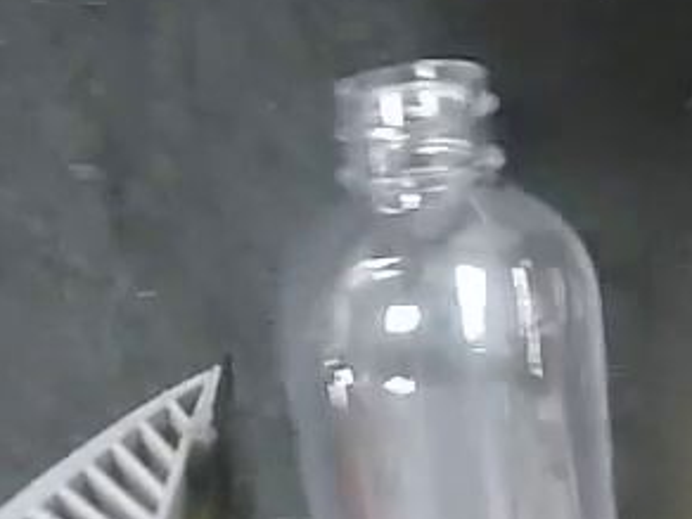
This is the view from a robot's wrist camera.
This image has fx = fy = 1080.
Camera-to-pixel (10,491) range? -> Maybe 18.7 cm.
How far does pixel (657,65) lie from the point of view of this shot? -> Depth: 14.6 cm.
need distance pixel (126,287) to pixel (10,491) -> The distance is about 4.6 cm.
What's the distance from my viewpoint to pixel (126,287)? -> Maybe 17.0 cm.
If I'm looking through this camera, how far away is pixel (157,382)? -> Pixel (157,382) sits about 17.5 cm away.
How far are pixel (633,186) and pixel (657,65) from each other? -> ~1.7 cm
Measure how far pixel (593,100) and pixel (157,382) are from each other. -> ~8.1 cm
Say whether pixel (593,100) is located less than 6 cm from the camera that shot this. -> No.
